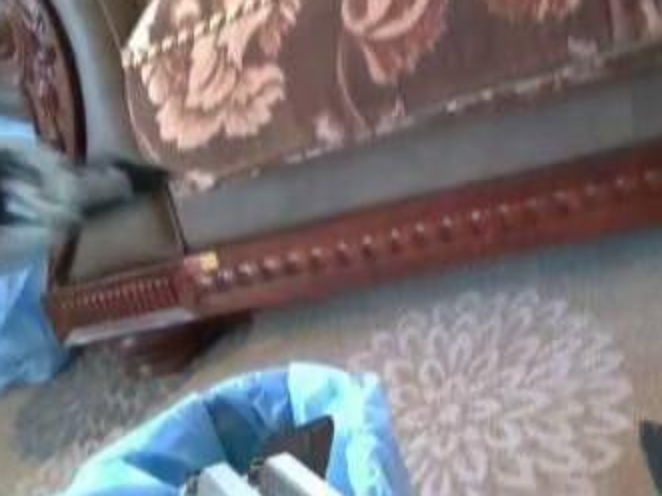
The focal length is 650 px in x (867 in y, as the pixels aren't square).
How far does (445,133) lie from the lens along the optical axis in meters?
0.86

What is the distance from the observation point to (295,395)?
0.48 meters

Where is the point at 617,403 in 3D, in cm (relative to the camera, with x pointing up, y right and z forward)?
(-13.6, 33.2, 71.6)

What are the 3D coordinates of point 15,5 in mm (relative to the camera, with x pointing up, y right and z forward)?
(251, -425, 970)

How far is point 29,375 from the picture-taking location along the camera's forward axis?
130.7 cm

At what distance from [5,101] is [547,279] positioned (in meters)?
0.82

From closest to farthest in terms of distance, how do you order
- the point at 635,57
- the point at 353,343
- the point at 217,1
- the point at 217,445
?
the point at 217,445 < the point at 635,57 < the point at 217,1 < the point at 353,343

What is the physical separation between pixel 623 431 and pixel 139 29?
71.5cm

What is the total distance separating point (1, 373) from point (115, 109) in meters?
0.53

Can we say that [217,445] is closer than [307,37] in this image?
Yes

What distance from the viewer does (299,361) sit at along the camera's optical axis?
104.2cm

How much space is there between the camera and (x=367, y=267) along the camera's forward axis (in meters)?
0.95

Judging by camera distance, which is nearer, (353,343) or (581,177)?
(581,177)

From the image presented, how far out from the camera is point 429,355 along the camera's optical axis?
931 mm

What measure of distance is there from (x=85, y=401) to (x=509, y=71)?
2.789ft

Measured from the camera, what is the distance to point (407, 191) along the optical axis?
2.983 ft

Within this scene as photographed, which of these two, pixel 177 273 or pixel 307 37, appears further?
pixel 177 273

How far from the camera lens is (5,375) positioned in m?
1.30

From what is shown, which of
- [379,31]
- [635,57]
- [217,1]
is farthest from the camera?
[217,1]

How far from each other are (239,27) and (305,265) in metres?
0.28

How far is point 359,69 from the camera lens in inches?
30.67

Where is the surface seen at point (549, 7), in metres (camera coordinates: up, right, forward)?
(0.201, 0.241, 0.686)

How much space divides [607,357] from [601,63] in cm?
27.9
